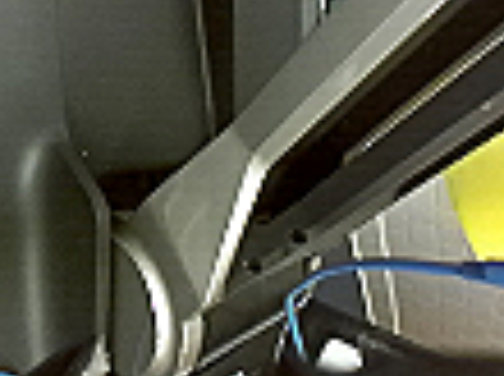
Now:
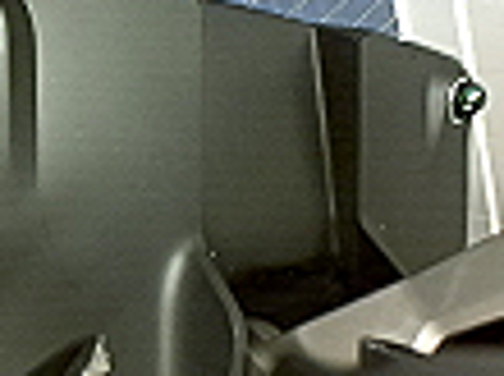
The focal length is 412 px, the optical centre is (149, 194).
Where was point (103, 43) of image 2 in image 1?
out of view
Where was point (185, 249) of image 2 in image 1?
[47, 139]
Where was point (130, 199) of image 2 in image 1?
out of view
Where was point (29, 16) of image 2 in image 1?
out of view
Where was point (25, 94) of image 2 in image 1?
out of view
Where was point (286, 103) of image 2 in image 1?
out of view
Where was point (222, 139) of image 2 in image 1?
[86, 27]
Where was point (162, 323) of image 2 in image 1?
[26, 218]
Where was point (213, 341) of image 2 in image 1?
[79, 229]
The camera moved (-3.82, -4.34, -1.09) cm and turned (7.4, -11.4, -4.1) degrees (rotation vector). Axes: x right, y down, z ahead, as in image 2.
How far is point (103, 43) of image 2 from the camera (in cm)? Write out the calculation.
Same point in image 1: out of view, so can't triangulate
Depth ≈ 25.8 cm
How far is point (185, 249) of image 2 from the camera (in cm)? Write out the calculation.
Same point in image 1: (47, 139)
Lens distortion: small
Without the rotation = (47, 139) rotated by (-7.4, 11.4, 4.1) degrees = (134, 189)
Disparity in y = 189 − 249 = -60 px
Pixels from centre = 189 − 194 = -5 px
Depth = (focal length × move down − pixels from centre × move ahead) / disparity = (412 × (-4.34) − (-5) × (-1.09)) / (-60) = (-1788.08 − 5.45) / (-60) = -1793.53 / (-60) = 29.9 cm
